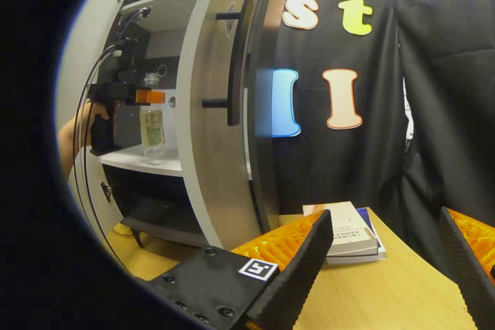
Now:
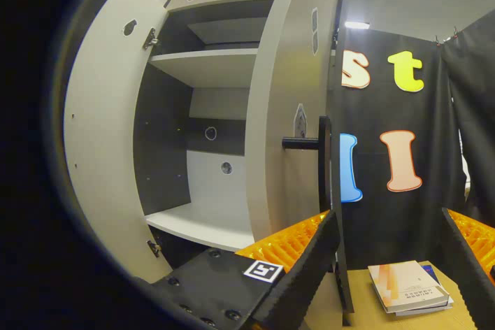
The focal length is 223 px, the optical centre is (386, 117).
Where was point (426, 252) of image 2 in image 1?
[368, 197]
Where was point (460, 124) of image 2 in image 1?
[404, 68]
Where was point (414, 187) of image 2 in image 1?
[353, 125]
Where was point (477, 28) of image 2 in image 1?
out of view
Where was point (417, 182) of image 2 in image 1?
[357, 120]
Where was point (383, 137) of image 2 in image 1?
[325, 74]
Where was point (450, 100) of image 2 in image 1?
[397, 45]
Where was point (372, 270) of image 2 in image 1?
[305, 209]
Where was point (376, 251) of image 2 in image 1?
[312, 190]
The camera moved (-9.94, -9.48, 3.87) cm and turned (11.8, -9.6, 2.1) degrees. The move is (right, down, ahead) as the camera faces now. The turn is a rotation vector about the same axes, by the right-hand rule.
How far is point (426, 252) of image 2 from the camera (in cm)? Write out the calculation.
In image 1: (368, 197)
Lens distortion: too large to triangulate
Estimated depth ~ 85.8 cm
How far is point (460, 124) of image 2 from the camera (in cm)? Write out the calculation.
In image 1: (404, 68)
Lens distortion: too large to triangulate
Estimated depth ~ 104.3 cm
